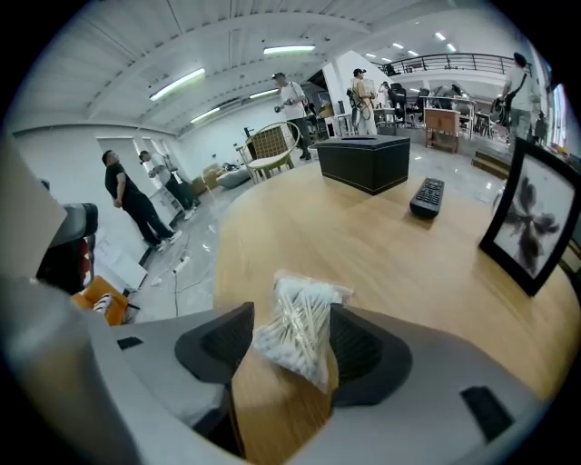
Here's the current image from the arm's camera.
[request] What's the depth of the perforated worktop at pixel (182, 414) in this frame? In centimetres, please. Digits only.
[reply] not found
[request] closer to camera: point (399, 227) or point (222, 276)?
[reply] point (399, 227)
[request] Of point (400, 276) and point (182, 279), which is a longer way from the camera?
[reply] point (182, 279)
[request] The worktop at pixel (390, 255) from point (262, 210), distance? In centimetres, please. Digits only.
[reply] 29.2
